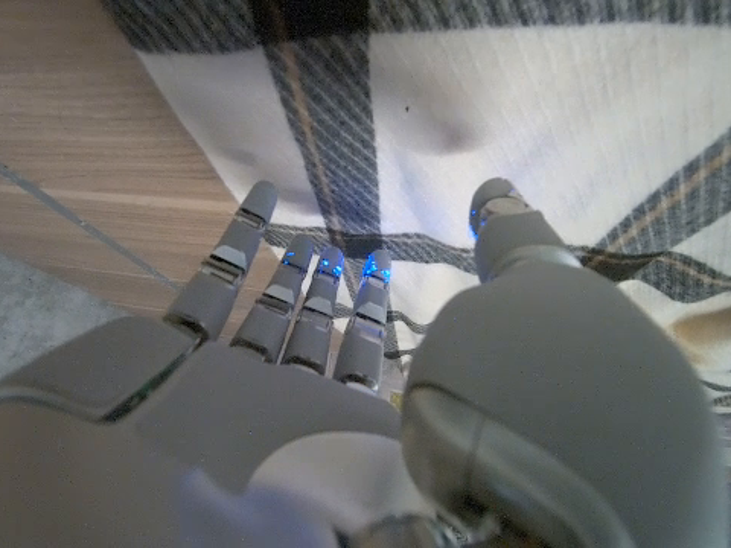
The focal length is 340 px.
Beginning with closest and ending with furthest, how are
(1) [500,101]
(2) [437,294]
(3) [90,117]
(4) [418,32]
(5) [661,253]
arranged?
(4) [418,32]
(1) [500,101]
(3) [90,117]
(5) [661,253]
(2) [437,294]

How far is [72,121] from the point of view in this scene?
0.17 meters

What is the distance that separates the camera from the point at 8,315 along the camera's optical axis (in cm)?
41.8

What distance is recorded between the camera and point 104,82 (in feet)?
0.50

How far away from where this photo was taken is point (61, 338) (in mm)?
496

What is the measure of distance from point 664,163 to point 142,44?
0.734 ft

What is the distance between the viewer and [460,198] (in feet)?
0.64

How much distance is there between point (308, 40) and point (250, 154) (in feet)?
0.24

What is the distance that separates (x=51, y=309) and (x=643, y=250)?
699 millimetres

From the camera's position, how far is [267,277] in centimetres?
34.4

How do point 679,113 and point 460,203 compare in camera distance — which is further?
point 460,203

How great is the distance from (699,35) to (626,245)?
12.2 cm

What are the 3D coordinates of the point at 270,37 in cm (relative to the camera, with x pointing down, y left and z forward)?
(-8.1, 3.6, 12.5)

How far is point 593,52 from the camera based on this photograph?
0.401 ft

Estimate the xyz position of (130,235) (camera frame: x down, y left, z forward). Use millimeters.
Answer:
(-34, 221, 298)

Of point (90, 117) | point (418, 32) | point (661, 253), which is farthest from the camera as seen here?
point (661, 253)

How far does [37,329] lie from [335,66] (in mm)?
597

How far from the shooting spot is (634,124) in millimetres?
144

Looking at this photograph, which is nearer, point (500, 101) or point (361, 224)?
point (500, 101)

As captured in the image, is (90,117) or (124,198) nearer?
(90,117)

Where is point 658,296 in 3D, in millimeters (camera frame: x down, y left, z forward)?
(15, -201, 257)

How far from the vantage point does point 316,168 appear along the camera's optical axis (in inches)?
7.29

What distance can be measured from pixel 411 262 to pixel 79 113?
225 millimetres
